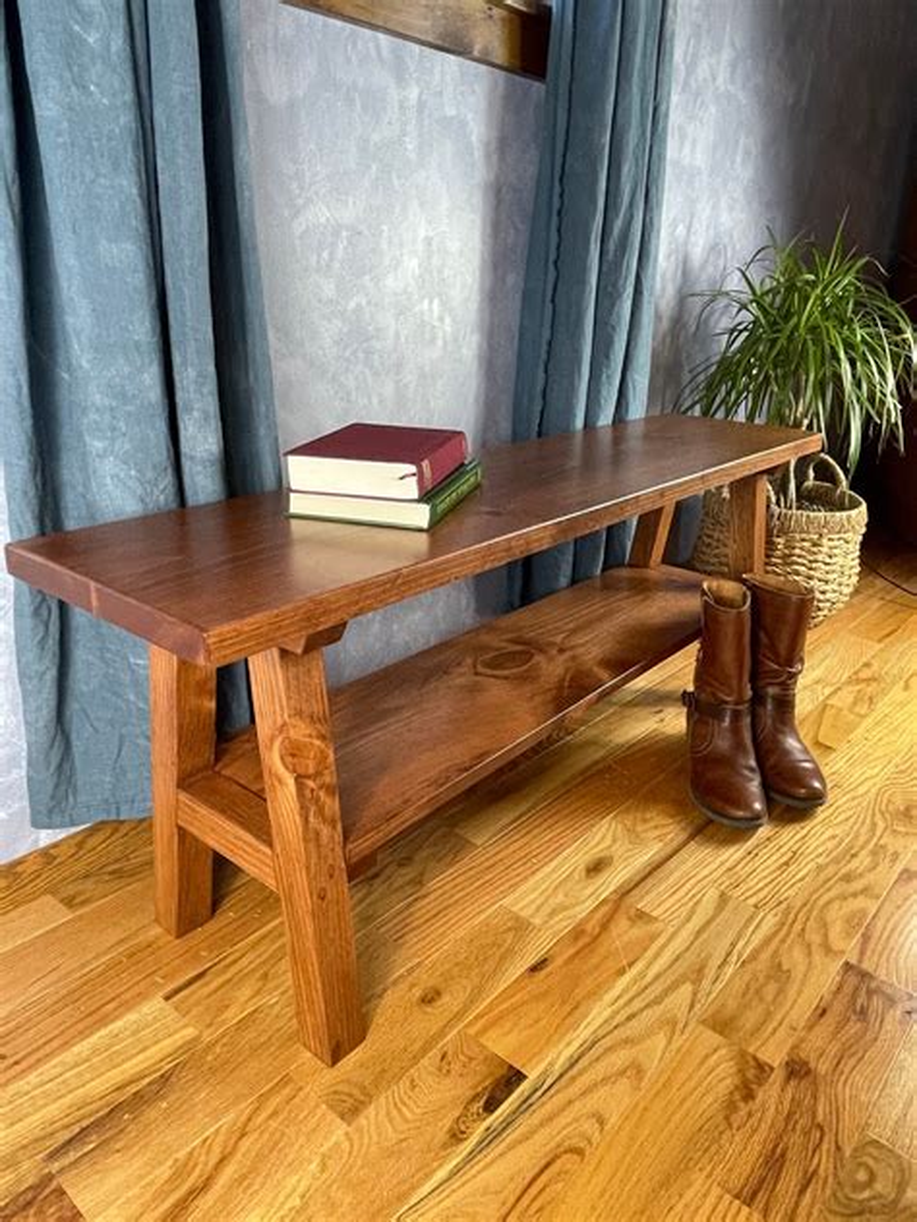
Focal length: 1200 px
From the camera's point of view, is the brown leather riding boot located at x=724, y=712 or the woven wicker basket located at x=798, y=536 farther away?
woven wicker basket
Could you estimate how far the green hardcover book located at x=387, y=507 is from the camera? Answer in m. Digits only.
1.258
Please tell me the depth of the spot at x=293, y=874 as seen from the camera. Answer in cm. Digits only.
117.2
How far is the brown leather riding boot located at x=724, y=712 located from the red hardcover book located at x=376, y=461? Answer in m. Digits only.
0.631
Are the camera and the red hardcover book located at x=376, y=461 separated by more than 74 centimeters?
Yes.
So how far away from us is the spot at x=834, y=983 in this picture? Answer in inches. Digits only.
52.4
